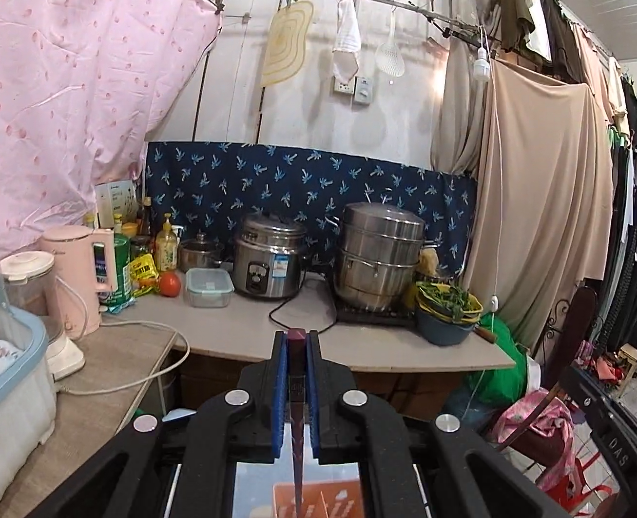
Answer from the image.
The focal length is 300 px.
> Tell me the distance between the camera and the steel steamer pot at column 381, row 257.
about 895 millimetres
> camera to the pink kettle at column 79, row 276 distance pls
about 507 millimetres
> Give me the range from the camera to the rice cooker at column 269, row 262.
about 944 millimetres
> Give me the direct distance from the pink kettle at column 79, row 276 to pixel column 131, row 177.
about 699 millimetres
